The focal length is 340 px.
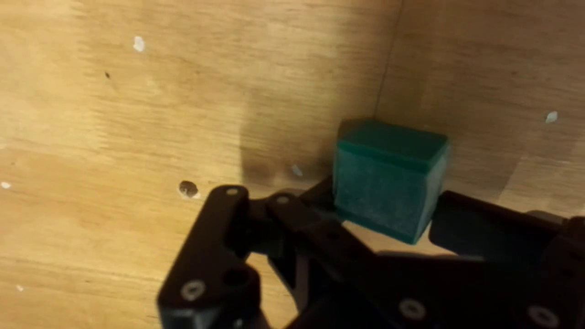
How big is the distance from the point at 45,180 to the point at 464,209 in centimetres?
19.2

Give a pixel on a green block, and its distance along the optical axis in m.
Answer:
(377, 187), 0.127 m

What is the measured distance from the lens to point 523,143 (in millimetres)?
142

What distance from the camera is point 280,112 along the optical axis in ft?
0.462

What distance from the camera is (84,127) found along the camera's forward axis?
0.492 feet

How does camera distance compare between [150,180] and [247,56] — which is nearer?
[247,56]

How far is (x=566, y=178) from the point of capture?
0.148m

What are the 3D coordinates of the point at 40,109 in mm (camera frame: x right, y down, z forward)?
(-112, -25, 149)

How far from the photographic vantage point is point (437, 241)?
0.145 m

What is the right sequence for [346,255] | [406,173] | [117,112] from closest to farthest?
[346,255] < [406,173] < [117,112]

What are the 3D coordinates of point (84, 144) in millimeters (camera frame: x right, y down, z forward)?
(-95, -10, 153)

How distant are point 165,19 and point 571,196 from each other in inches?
7.49

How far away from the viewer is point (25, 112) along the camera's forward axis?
0.493 ft

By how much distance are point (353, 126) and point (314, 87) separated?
25 mm

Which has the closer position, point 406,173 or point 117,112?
point 406,173

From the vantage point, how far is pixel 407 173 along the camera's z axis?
0.392ft

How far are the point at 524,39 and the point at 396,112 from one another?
5.1cm

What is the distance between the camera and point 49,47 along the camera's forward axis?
138mm
